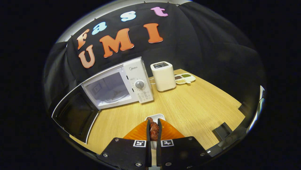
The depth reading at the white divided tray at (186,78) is 520mm.
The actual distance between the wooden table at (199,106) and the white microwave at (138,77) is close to 316mm.
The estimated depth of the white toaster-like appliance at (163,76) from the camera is 407mm.
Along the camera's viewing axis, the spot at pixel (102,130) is 278mm out.
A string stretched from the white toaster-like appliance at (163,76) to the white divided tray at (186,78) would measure 216mm.
